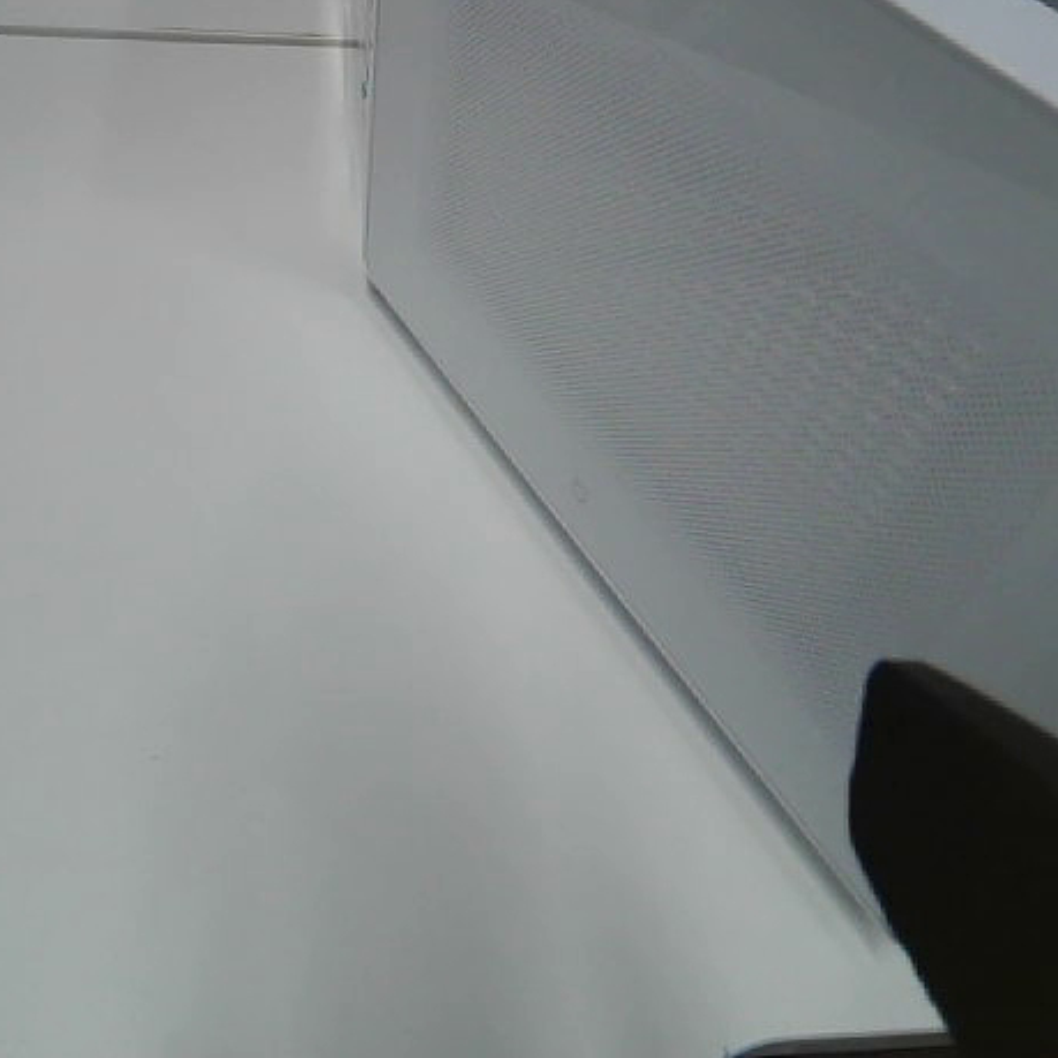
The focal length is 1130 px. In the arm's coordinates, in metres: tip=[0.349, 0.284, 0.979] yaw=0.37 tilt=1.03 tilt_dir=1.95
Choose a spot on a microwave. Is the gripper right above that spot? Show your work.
Microwave: at (784, 365)
Where the gripper would land: below the picture
Error right in the picture: about 0.104 m
Error up in the picture: about 0.159 m
Picture right, in the arm's axes = (cos(yaw), sin(yaw)) = (cos(0.37), sin(0.37)) = (0.932, 0.362)
Picture up, in the arm's axes = (-sin(yaw), cos(yaw)) = (-0.362, 0.932)
Move = error right * picture right + error up * picture up = 0.104 * (0.932, 0.362) + 0.159 * (-0.362, 0.932) = (0.039, 0.186) m
Goal = tip + move = (0.349, 0.284) + (0.039, 0.186) = (0.388, 0.470) m
Distance to move = sqrt(0.039^2 + 0.186^2) = 0.190 m
Lined up (within 0.02 m)? 0.190 >= 0.02, so no
